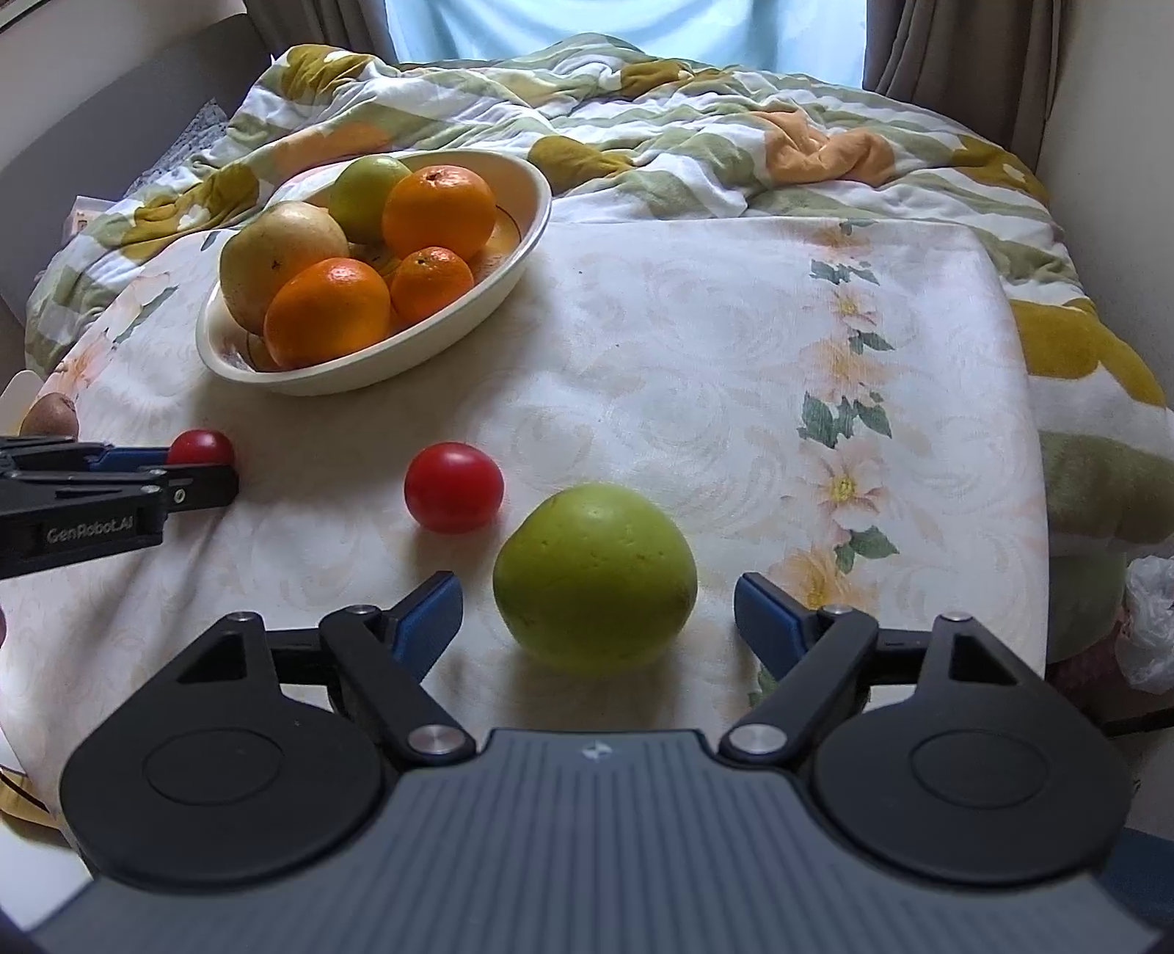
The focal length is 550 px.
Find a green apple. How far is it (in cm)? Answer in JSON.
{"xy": [596, 577], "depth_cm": 10.8}
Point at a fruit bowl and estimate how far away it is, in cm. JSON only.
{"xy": [519, 187], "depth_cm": 25.9}
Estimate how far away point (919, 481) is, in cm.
16.8
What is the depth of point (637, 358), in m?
0.216
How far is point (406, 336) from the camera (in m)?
0.187
